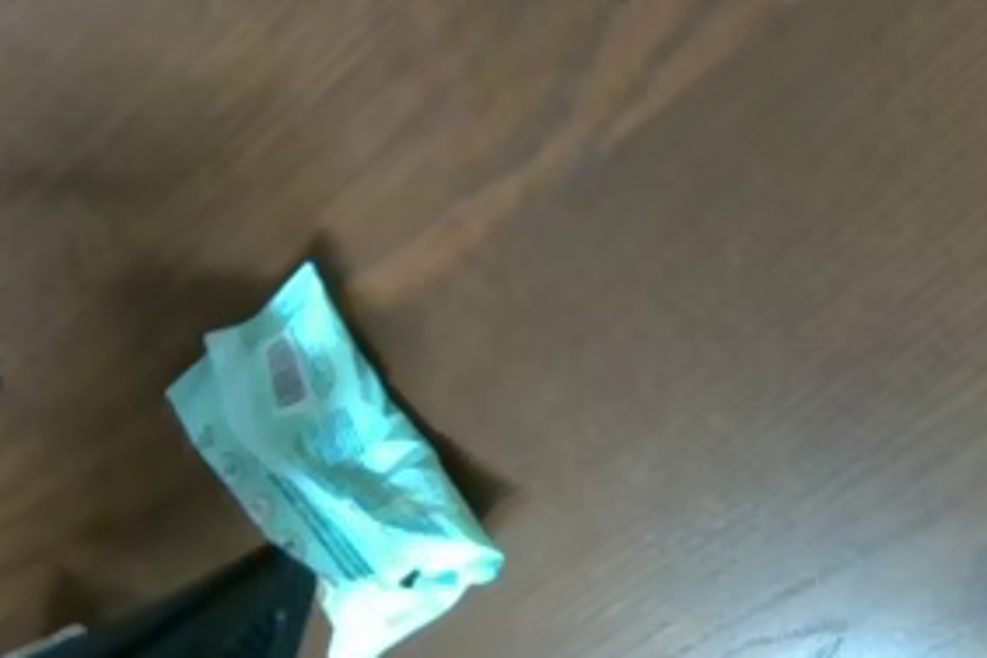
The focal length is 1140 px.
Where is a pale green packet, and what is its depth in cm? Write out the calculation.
Location: (309, 442)
Opposite edges: (232, 326), (426, 621)
Size in pixels = sqrt((426 - 232)**2 + (621 - 326)**2) = 353 px
Real size ~ 12.6 cm
Distance from the camera = focal length * real size / size in pixels = 1140 * 12.6 / 353 = 40.7 cm
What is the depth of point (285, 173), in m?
0.409
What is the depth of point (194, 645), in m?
0.300
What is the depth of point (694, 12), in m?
0.370
